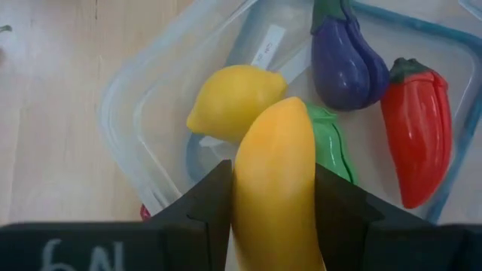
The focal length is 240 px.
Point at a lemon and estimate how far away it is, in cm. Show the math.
Pixel: (235, 99)
Edges: (201, 133), (263, 69)
Span in pixels = sqrt((263 - 201)**2 + (133 - 69)**2) = 89 px
Real span ~ 5.3 cm
Distance from the camera = focal length * real span / span in pixels = 240 * 5.3 / 89 = 14.3 cm
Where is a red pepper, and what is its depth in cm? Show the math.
Pixel: (419, 143)
Edges: (410, 59), (425, 201)
Span in pixels = sqrt((425 - 410)**2 + (201 - 59)**2) = 143 px
Real span ~ 7.9 cm
Distance from the camera = focal length * real span / span in pixels = 240 * 7.9 / 143 = 13.3 cm
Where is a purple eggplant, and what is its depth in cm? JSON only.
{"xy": [348, 56], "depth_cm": 13.2}
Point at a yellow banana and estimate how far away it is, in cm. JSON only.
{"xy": [275, 181], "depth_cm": 8.2}
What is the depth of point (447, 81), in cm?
16.0
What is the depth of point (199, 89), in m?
0.186
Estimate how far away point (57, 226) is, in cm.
3.4
